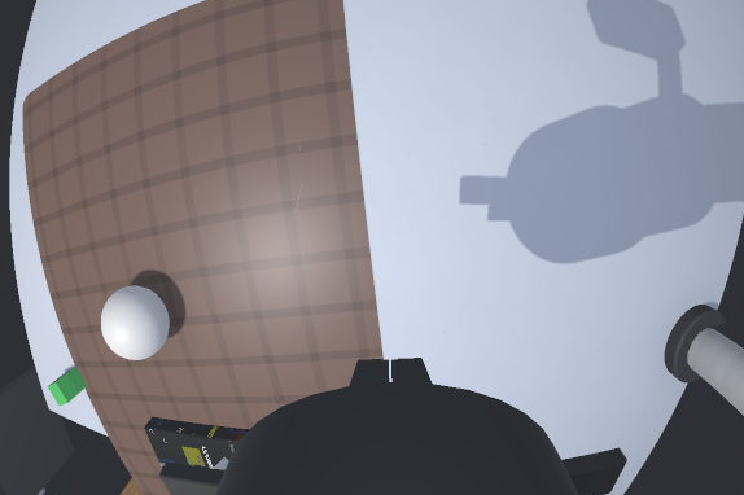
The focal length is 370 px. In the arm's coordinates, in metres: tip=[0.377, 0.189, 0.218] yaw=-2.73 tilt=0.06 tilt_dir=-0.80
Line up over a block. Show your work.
Block: at (66, 386)
Going straight down, the gripper lands at: (391, 263)
Offset right in the picture ≈ -0.391 m
Offset up in the picture ≈ -0.125 m
Picture right, in the arm's axes = (cos(yaw), sin(yaw)) = (cos(-2.73), sin(-2.73)) = (-0.916, -0.400)
Picture up, in the arm's axes = (-sin(yaw), cos(yaw)) = (0.400, -0.916)
Move = offset right · picture right + offset up · picture up = -0.391 · (-0.916, -0.400) + (-0.125) · (0.400, -0.916) = (0.308, 0.271) m
Goal = tip + move = (0.377, 0.189) + (0.308, 0.271) = (0.685, 0.460) m
Distance to move = √(0.308² + 0.271²) = 0.410 m
Already lined up (within 0.02 m)? 0.410 ≥ 0.02, so no
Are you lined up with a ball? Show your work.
Ball: at (135, 323)
Going straight down, the gripper lands at: (391, 263)
Offset right in the picture ≈ -0.209 m
Offset up in the picture ≈ -0.027 m
Picture right, in the arm's axes = (cos(yaw), sin(yaw)) = (cos(-2.73), sin(-2.73)) = (-0.916, -0.400)
Picture up, in the arm's axes = (-sin(yaw), cos(yaw)) = (0.400, -0.916)
Move = offset right · picture right + offset up · picture up = -0.209 · (-0.916, -0.400) + (-0.027) · (0.400, -0.916) = (0.181, 0.108) m
Goal = tip + move = (0.377, 0.189) + (0.181, 0.108) = (0.558, 0.297) m
Distance to move = √(0.181² + 0.108²) = 0.211 m
Lined up (within 0.02 m)? 0.211 ≥ 0.02, so no
